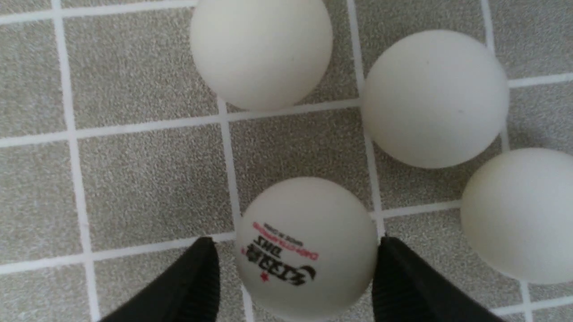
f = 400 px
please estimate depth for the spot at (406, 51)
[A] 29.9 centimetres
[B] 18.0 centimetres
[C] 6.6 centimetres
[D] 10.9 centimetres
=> D
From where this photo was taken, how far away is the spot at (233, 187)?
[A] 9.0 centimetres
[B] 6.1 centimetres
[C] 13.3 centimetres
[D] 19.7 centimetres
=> C
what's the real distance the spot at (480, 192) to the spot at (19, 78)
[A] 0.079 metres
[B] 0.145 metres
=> B
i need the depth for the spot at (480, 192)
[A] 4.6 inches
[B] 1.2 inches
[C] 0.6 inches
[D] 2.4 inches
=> A
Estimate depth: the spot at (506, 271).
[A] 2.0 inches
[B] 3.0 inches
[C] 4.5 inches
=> C
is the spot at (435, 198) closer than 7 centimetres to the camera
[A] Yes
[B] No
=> B
